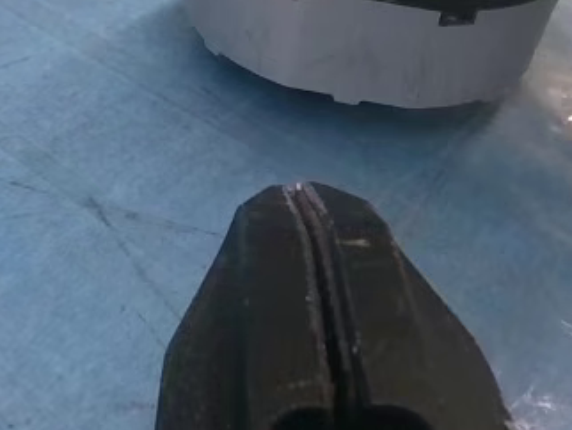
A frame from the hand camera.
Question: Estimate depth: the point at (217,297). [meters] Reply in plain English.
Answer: 0.072 meters from the camera.

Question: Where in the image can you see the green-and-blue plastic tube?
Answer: I can't spot any green-and-blue plastic tube.

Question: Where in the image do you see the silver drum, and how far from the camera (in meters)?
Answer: (363,45), 0.150 meters

